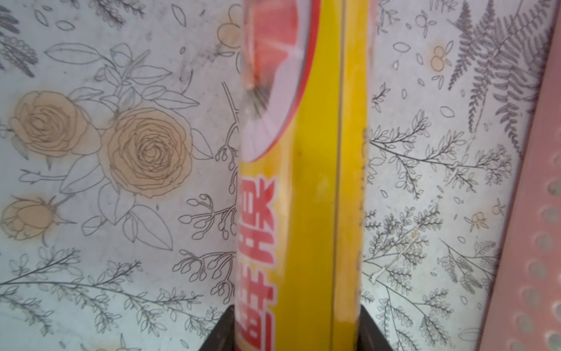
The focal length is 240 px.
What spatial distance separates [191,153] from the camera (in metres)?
0.12

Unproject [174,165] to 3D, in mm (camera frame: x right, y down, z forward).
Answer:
(-50, -4, 121)

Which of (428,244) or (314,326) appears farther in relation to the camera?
(428,244)

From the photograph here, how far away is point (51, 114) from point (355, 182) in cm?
13.2

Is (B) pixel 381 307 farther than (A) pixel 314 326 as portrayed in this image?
Yes

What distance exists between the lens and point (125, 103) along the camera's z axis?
0.12 meters

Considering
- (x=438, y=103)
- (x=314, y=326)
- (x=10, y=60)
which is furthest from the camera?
(x=438, y=103)

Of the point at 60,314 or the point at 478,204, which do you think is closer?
the point at 60,314

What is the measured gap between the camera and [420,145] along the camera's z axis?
135mm

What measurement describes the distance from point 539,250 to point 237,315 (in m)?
0.16

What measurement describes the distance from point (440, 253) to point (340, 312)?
0.11 metres

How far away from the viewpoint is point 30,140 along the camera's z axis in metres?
0.11

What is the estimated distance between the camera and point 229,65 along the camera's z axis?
0.12m

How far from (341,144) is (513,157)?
0.15 meters

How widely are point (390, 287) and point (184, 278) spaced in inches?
4.43

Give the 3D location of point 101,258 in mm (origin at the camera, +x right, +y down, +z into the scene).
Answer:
(-82, 36, 120)

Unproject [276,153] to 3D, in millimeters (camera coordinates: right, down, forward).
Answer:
(-1, -6, 67)

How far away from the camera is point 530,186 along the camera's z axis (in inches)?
5.12

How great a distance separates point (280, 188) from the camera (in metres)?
0.07

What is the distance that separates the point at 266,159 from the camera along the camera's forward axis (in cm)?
6.9

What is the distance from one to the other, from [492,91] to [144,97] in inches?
7.65

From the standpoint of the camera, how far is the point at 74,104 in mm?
115

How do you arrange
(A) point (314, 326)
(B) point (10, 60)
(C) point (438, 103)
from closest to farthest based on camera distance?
(A) point (314, 326) → (B) point (10, 60) → (C) point (438, 103)
